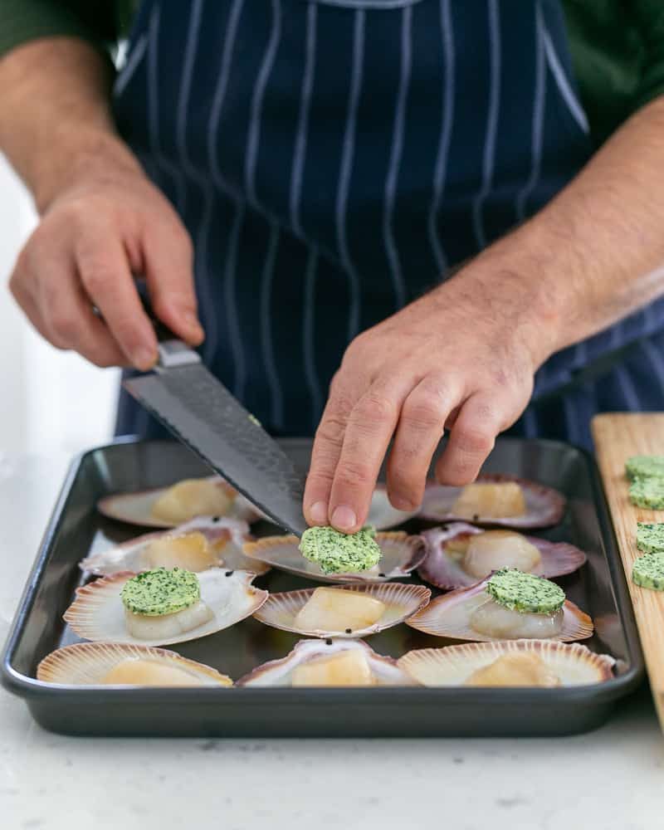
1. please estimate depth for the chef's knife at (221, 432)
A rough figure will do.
89 centimeters
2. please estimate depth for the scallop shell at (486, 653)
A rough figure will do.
76 centimeters
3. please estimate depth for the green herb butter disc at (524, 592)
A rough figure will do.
79 centimeters
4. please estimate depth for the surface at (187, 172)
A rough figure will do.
108 centimeters
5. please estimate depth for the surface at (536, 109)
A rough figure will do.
100 centimeters
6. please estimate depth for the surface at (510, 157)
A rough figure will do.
101 centimeters
